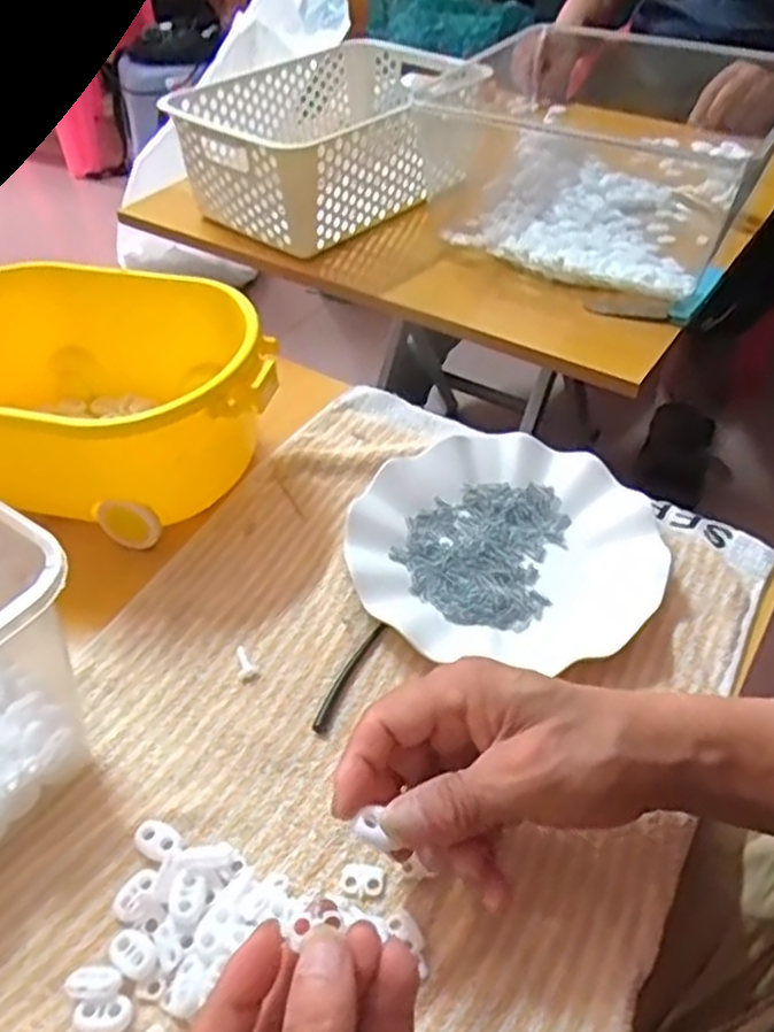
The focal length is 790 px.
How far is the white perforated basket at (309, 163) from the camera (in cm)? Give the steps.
Endpoints: (181, 145), (462, 63)
Physical span ≈ 30.9 cm
Span in the image = sqrt((462 - 181)^2 + (145 - 63)^2) = 293 px
Depth = focal length * physical span / span in the image = 790 * 30.9 / 293 = 83.3 cm
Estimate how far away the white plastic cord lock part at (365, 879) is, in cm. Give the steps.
Endpoints: (339, 881), (385, 881)
Physical span ≈ 2.1 cm
Span in the image = 385 - 339 = 46 px
Depth = focal length * physical span / span in the image = 790 * 2.1 / 46 = 36.1 cm
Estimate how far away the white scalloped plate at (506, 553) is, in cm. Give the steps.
Endpoints: (344, 553), (671, 555)
Physical span ≈ 20.1 cm
Span in the image = sqrt((671 - 344)^2 + (555 - 553)^2) = 327 px
Depth = focal length * physical span / span in the image = 790 * 20.1 / 327 = 48.6 cm
